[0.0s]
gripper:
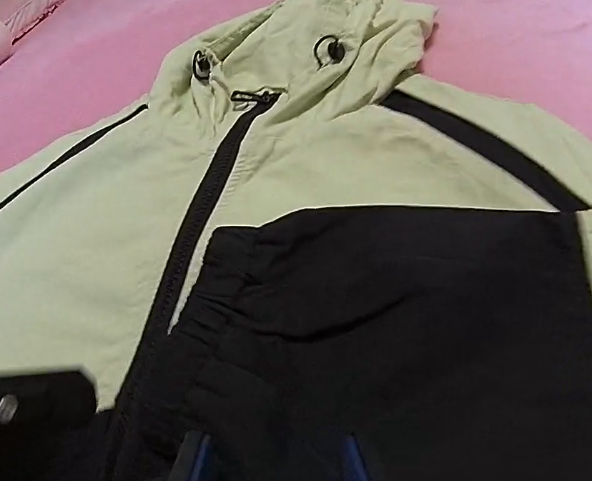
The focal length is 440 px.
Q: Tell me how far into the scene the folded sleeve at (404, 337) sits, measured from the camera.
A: 0.159m
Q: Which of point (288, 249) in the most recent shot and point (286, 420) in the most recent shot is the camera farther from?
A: point (288, 249) in the most recent shot
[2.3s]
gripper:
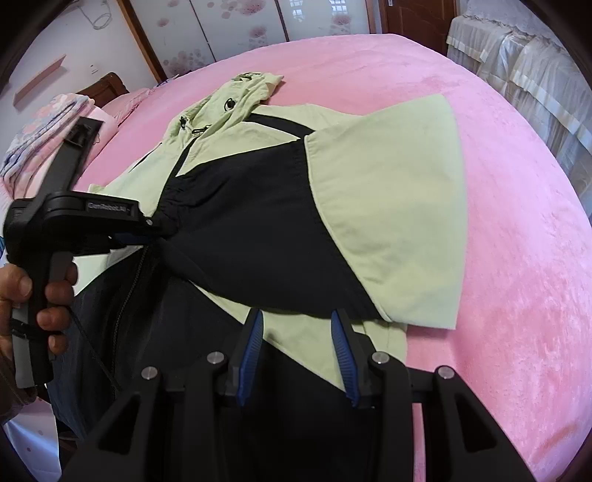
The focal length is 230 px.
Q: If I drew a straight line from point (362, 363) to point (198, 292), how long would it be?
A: 0.142m
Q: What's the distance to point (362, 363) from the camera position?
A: 0.077m
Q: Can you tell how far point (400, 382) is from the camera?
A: 0.063m
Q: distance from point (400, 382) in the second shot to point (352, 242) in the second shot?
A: 0.102m
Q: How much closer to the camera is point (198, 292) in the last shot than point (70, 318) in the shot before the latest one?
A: 0.032m
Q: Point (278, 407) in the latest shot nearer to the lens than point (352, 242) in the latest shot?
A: yes
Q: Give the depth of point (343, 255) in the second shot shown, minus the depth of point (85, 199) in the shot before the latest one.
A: -0.119m
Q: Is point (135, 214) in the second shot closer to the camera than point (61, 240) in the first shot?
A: yes
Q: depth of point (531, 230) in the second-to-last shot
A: 0.181m
